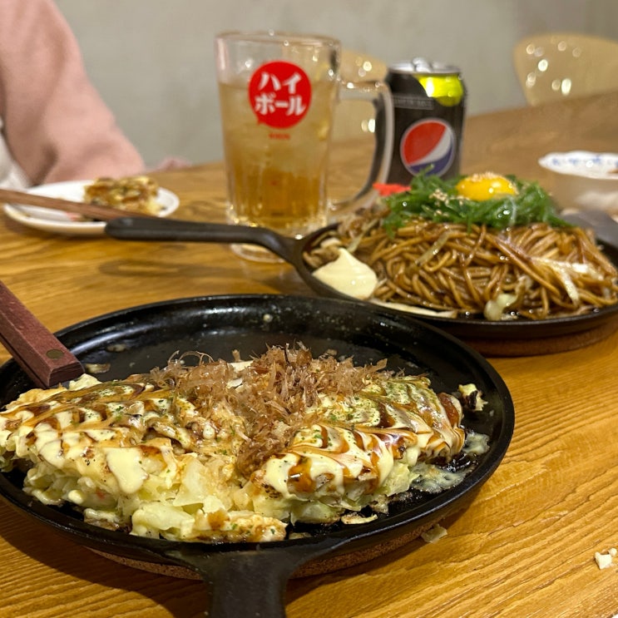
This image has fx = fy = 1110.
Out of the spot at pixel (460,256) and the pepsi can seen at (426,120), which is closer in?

The spot at pixel (460,256)

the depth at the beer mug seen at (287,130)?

30.4 inches

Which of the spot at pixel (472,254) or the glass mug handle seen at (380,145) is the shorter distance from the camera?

The spot at pixel (472,254)

